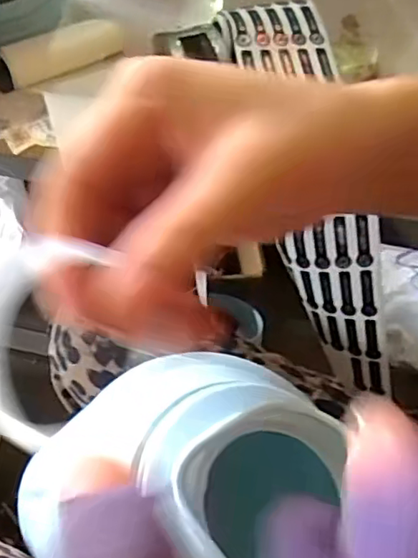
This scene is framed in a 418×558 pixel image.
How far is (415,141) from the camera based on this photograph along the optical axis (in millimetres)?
252

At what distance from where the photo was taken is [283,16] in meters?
0.60

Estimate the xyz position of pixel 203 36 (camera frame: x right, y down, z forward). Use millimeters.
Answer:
(-11, -250, 610)

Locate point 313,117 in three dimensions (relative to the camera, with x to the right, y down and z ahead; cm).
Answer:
(3.1, -5.1, 19.3)

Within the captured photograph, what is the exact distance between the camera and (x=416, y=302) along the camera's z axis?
0.94 meters

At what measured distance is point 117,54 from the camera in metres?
0.63

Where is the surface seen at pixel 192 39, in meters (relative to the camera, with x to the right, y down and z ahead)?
(-0.023, -0.247, 0.610)

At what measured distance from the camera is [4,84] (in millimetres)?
590

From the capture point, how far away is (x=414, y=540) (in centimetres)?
8.7

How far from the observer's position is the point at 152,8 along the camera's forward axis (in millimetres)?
702

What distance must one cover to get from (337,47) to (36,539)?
1.781ft

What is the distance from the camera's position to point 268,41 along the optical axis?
1.893 feet

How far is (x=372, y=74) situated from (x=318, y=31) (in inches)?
2.97

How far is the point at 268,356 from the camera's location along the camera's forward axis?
0.51 meters
